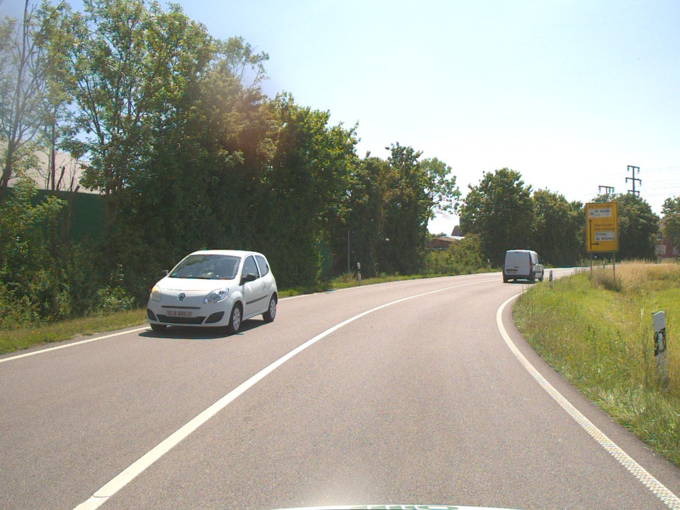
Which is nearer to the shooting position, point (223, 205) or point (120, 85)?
point (120, 85)

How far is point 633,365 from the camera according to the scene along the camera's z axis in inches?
311

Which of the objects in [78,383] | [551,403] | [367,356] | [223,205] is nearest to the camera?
[551,403]

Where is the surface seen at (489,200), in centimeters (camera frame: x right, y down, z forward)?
(1331, -464, 6049)

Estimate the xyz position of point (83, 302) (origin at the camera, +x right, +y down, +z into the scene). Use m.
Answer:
(-5.87, 1.04, 15.94)

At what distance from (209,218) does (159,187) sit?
259cm

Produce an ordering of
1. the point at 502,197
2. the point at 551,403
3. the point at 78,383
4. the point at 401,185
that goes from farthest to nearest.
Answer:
the point at 502,197 > the point at 401,185 > the point at 78,383 > the point at 551,403

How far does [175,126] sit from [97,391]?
14.2m

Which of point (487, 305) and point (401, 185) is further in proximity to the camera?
point (401, 185)

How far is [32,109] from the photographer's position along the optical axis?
13.5 m

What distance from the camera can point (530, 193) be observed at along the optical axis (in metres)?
62.1

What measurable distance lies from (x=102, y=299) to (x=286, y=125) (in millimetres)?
13559

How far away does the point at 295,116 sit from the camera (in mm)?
30054

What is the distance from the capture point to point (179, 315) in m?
12.3

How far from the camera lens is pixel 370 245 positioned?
39.4 meters

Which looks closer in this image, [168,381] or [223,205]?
[168,381]

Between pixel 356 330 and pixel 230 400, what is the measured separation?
6923 millimetres

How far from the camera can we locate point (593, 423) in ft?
21.3

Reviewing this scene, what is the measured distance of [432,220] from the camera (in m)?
52.3

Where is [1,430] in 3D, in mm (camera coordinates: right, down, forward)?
(-2810, 1390, 5823)

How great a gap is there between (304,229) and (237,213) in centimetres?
584

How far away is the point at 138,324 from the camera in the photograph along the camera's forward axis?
1400cm

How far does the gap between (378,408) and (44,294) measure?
33.5 feet
